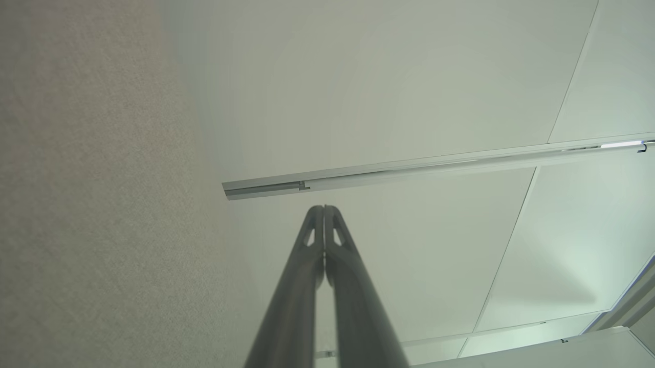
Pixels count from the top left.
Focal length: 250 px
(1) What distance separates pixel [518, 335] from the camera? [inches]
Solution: 51.0 inches
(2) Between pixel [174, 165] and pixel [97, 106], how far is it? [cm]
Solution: 9.4 centimetres
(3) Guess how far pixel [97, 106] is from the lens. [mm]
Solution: 170 millimetres
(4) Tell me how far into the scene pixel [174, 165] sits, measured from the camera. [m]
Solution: 0.258 metres
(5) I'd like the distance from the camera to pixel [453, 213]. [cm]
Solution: 86.6 centimetres
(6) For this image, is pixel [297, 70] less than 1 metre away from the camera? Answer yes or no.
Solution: yes
